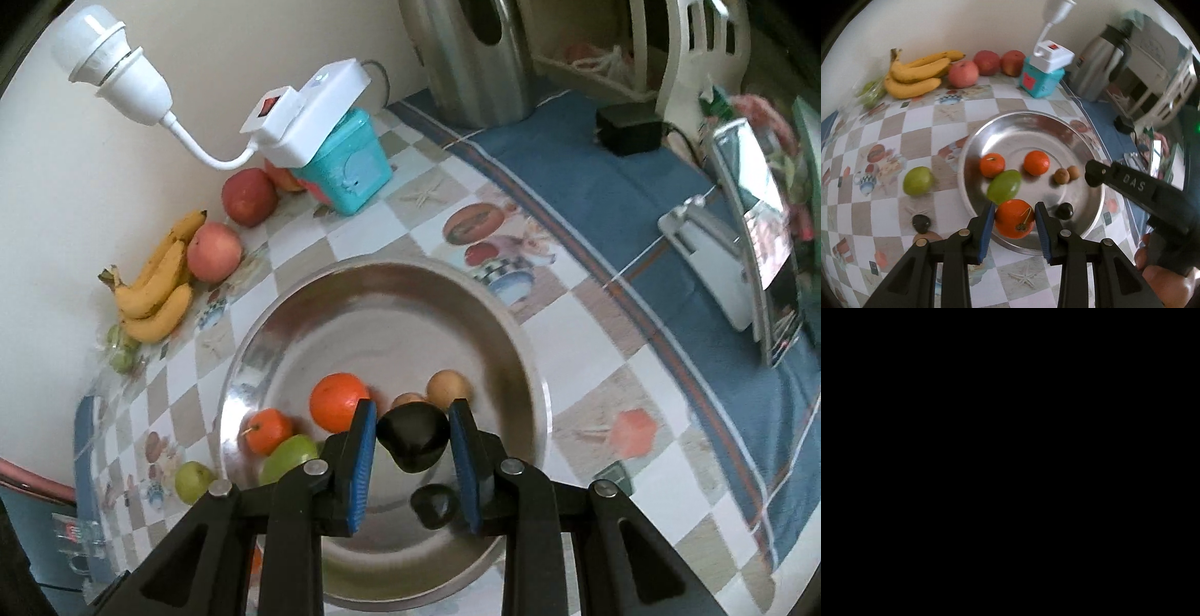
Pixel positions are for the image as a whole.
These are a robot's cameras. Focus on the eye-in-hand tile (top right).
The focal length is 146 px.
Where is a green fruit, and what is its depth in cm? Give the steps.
Position in the image: (1004, 187)
Opposite edges: (993, 178), (1016, 195)
Span in pixels = √((1016 − 993)² + (195 − 178)²) = 29 px
Real span ≈ 3.6 cm
Depth = focal length × real span ÷ span in pixels = 146 × 3.6 ÷ 29 = 18.1 cm
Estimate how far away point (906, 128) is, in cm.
21.6
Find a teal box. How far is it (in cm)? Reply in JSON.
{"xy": [1041, 80], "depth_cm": 26.8}
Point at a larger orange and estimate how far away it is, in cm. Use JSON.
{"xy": [1014, 219], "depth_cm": 10.7}
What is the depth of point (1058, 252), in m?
0.064
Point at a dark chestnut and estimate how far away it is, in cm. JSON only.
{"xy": [921, 222], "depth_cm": 15.2}
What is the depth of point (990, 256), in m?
0.166
